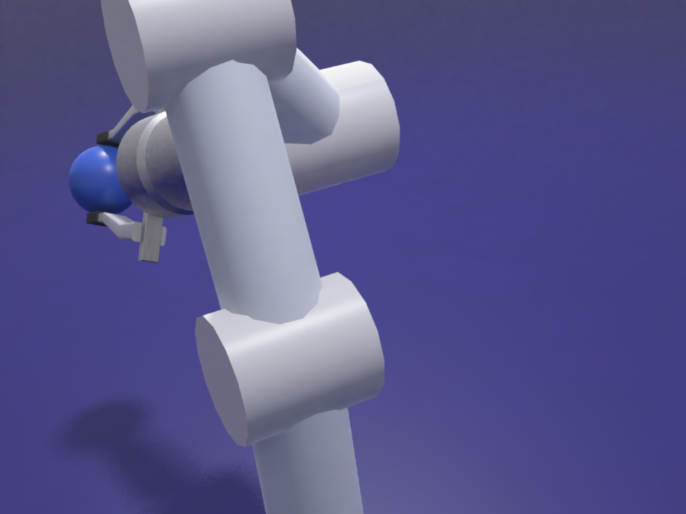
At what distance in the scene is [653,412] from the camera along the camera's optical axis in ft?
2.031

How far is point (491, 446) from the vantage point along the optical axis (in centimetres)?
60.8

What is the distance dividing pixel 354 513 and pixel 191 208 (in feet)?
0.764

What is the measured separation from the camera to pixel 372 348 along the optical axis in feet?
1.329

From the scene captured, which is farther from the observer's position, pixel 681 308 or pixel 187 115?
pixel 681 308

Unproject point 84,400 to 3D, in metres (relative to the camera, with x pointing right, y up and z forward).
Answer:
(-0.198, -0.111, 0.732)

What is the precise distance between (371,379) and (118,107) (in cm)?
139.9

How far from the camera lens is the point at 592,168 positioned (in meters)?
1.071

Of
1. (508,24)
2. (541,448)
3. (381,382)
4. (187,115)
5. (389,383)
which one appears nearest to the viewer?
(187,115)

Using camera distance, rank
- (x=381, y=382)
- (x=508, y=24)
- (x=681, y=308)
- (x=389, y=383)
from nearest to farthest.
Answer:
1. (x=381, y=382)
2. (x=389, y=383)
3. (x=681, y=308)
4. (x=508, y=24)

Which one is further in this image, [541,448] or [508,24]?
[508,24]

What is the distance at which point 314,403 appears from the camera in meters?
0.401

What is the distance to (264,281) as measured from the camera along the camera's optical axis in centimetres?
39.4

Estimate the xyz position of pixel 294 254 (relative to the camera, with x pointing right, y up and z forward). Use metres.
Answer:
(-0.020, 0.001, 0.399)

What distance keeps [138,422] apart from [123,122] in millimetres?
216

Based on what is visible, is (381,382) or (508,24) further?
(508,24)

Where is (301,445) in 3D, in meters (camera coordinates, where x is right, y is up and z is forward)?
(-0.018, -0.081, 0.412)

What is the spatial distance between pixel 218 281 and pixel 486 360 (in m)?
0.349

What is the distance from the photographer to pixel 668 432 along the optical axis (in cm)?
59.6

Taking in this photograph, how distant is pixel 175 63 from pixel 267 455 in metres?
0.173

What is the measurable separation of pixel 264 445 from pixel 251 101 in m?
0.149

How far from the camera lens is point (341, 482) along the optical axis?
42.8 cm

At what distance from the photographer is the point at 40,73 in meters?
2.162
